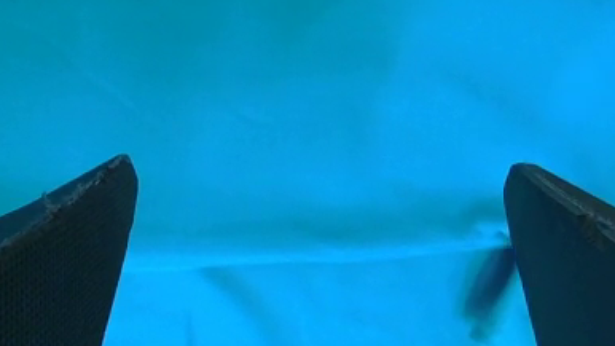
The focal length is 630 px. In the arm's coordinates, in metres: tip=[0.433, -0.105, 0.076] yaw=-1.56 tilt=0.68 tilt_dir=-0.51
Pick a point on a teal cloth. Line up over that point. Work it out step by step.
Teal cloth: at (325, 83)
Spot straight below the gripper: (258, 106)
Error right in the image ≈ 0.022 m
Error up in the image ≈ 0.006 m
Image right, in the arm's axes = (cos(yaw), sin(yaw)) = (cos(-1.56), sin(-1.56)) = (0.011, -1.000)
Image up, in the arm's axes = (-sin(yaw), cos(yaw)) = (1.000, 0.011)
Move = error right * image right + error up * image up = 0.022 * (0.011, -1.000) + 0.006 * (1.000, 0.011) = (0.006, -0.022) m
Goal = tip + move = (0.433, -0.105) + (0.006, -0.022) = (0.439, -0.127) m
Length of the move = sqrt(0.006^2 + (-0.022)^2) = 0.023 m
Lined up already (within 0.02 m)? 0.023 >= 0.02, so no
